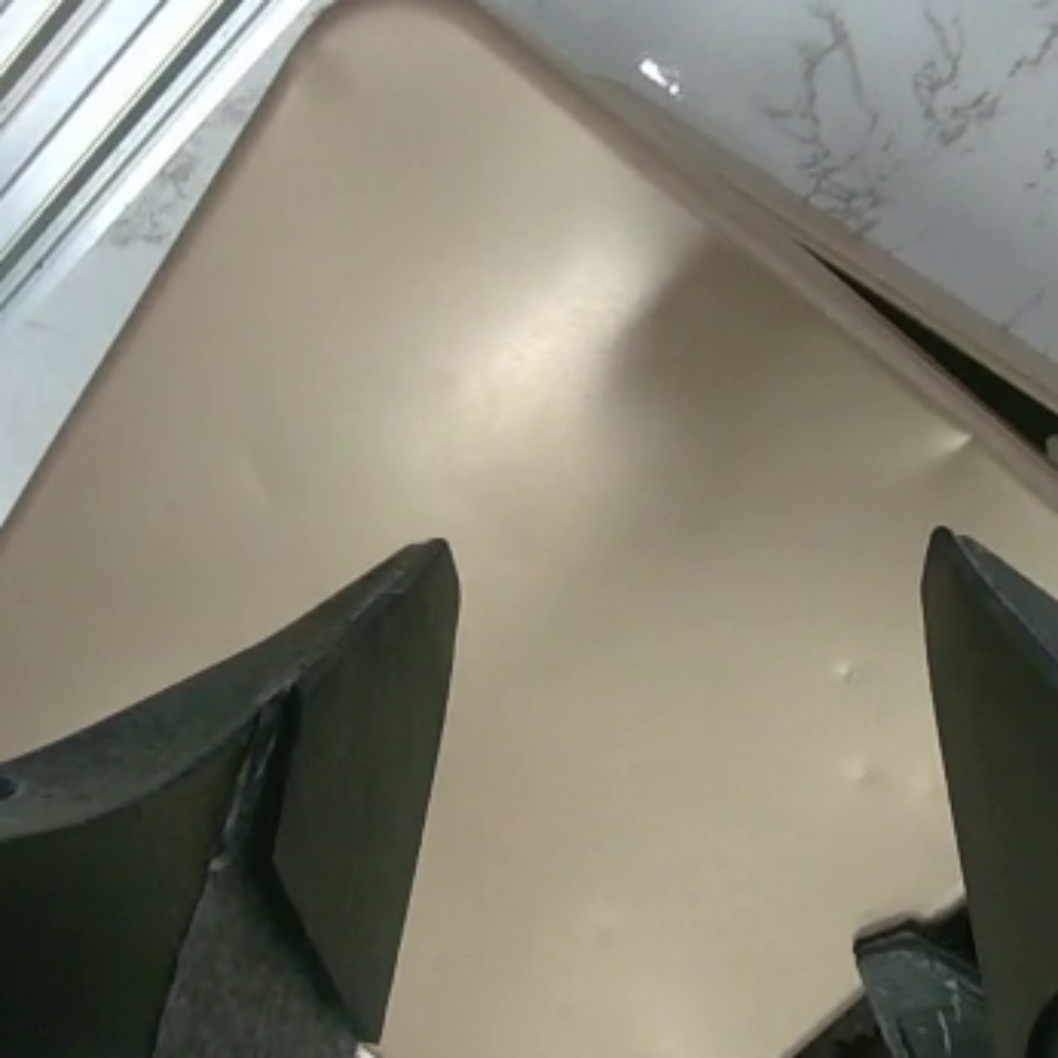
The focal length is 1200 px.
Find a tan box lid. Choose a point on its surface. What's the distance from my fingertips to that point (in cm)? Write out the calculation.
Where the fingertips would meet: pixel (682, 570), depth ≈ 14.9 cm
Tan box lid: pixel (444, 310), depth ≈ 19.8 cm
Ahead = object depth - fingertip depth = 19.8 - 14.9 = 4.9 cm
Right of the fingertips ≈ -4.0 cm
Down from the fingertips ≈ -3.7 cm
Total distance = sqrt(ahead^2 + right^2 + down^2) = sqrt(4.9^2 + (-4.0)^2 + (-3.7)^2) = 7.3 cm
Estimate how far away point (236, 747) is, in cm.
8.5
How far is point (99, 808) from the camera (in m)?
0.07
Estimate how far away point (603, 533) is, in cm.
20.5
